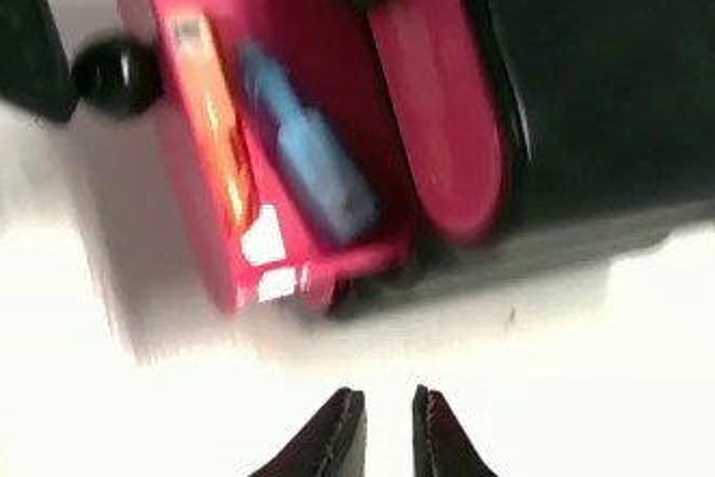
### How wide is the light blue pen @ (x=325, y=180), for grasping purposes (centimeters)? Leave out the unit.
2.3

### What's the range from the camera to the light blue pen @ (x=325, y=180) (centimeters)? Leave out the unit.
31.1

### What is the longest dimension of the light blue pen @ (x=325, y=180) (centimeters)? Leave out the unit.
8.6

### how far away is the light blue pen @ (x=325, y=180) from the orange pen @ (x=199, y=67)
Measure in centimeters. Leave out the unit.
5.8

